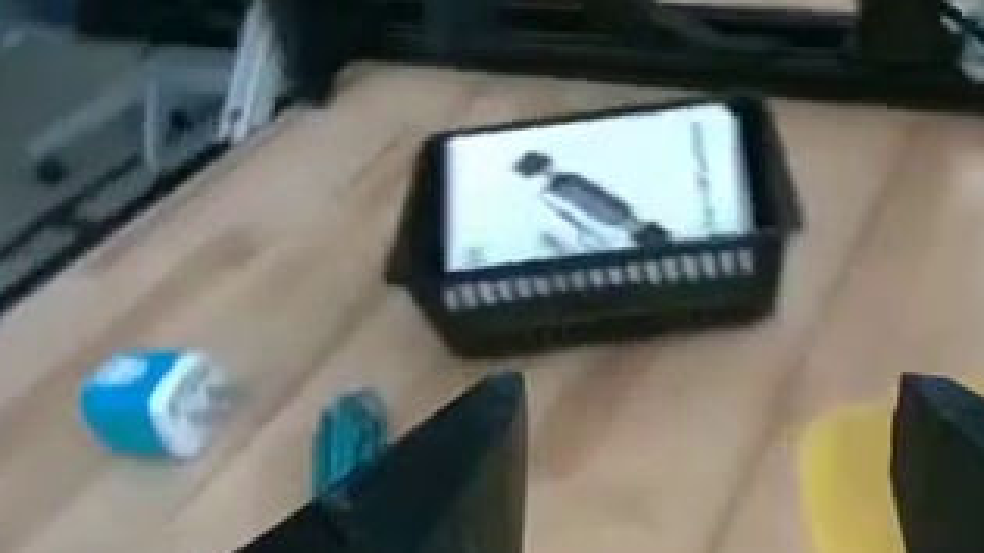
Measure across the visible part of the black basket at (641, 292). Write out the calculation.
Real size: about 15.4 cm
Edge pixels: (391, 255), (797, 200)
Size in the image = sqrt((797 - 391)^2 + (255 - 200)^2) = 410 px
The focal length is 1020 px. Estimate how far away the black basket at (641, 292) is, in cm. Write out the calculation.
Depth = focal length * real size / size in the image = 1020 * 15.4 / 410 = 38.3 cm
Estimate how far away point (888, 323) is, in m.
0.40
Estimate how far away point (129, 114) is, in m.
2.78
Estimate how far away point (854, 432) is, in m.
0.27
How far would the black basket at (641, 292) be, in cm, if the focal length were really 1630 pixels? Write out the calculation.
Depth = focal length * real size / size in the image = 1630 * 15.4 / 410 = 61.2 cm
